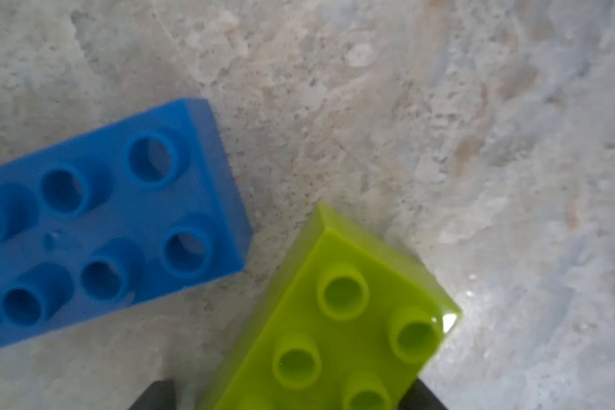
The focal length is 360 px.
1. As the image shows it, is the lime brick @ x=316, y=362 left or right of the blue brick @ x=65, y=227?
right
2. For reaching the lime brick @ x=316, y=362, does the blue brick @ x=65, y=227 go up or down in the picture?
down
